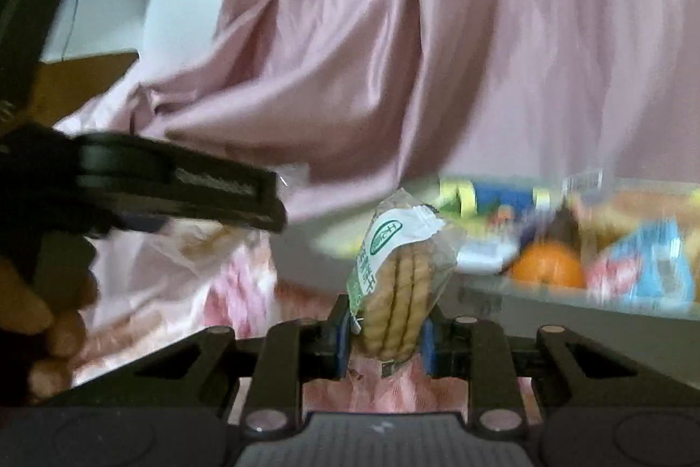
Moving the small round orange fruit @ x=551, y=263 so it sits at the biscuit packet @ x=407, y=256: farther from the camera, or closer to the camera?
closer
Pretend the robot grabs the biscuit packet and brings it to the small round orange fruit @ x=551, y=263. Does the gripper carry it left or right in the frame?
right
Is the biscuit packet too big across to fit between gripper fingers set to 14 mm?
yep
